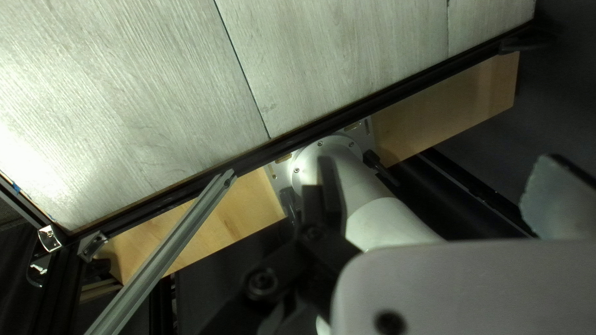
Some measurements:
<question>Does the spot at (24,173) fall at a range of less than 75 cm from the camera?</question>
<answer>yes</answer>
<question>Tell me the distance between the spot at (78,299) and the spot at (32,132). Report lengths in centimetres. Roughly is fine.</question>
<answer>~20 cm</answer>
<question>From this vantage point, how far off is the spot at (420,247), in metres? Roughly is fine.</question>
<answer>~0.08 m</answer>
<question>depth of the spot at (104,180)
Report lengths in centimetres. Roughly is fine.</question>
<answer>~44 cm</answer>
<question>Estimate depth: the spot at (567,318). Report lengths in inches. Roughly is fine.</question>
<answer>~3 in</answer>
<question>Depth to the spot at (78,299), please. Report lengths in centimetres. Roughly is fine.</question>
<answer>~39 cm</answer>
